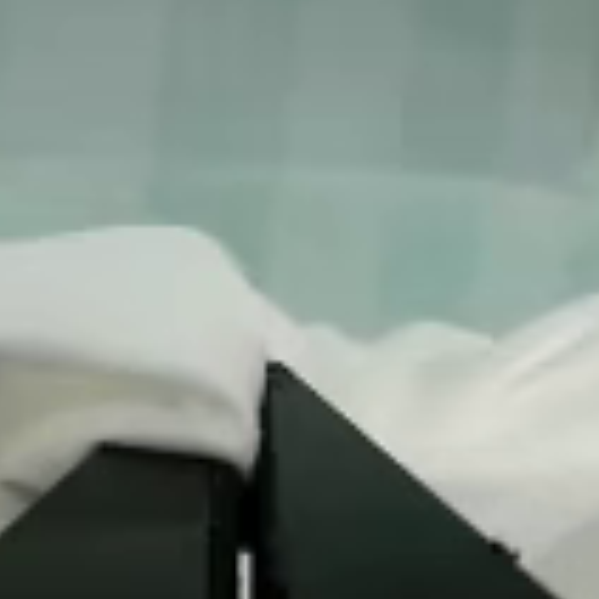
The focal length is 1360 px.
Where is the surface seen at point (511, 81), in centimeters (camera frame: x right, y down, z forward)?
(5.9, -6.1, 37.9)

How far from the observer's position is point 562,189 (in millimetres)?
402

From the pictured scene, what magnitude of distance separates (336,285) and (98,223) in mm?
75

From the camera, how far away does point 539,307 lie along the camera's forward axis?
403mm

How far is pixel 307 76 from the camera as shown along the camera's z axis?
0.328m

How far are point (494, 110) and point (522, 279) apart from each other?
0.052 m

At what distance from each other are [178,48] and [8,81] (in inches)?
1.71

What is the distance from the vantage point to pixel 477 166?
1.230 ft

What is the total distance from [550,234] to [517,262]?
0.054ft

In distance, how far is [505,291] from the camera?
39.1cm

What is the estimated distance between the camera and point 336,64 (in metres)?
0.334

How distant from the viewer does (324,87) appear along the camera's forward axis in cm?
33.2

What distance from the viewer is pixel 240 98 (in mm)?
316

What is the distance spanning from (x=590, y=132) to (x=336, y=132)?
10.4 centimetres

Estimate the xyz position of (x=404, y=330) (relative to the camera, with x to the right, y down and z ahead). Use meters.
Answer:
(0.028, 0.008, 0.368)

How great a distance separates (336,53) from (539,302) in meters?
0.112

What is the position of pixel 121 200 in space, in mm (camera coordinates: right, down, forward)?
(-39, -22, 298)

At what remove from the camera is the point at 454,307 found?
0.378 meters
